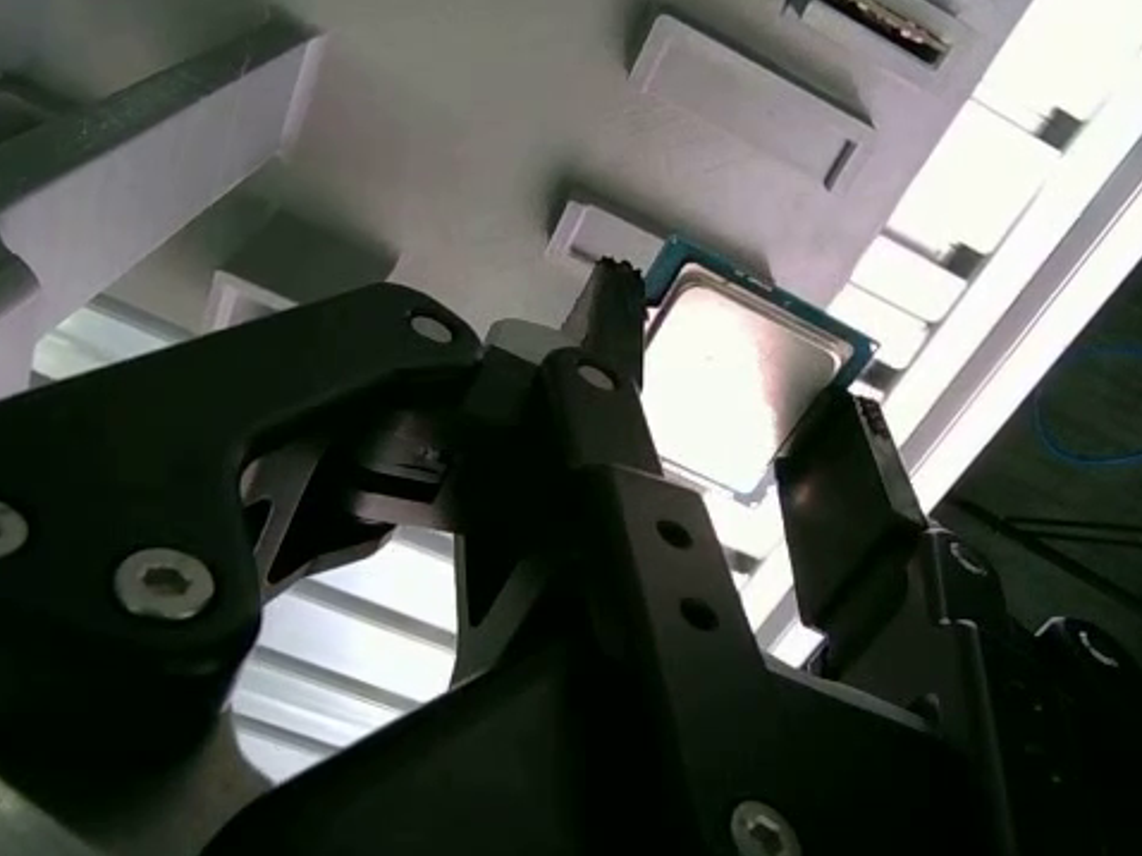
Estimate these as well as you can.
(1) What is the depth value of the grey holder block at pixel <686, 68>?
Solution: 8.4 inches
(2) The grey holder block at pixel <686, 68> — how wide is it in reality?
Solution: 0.7 inches
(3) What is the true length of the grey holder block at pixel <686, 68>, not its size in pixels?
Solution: 2.3 inches
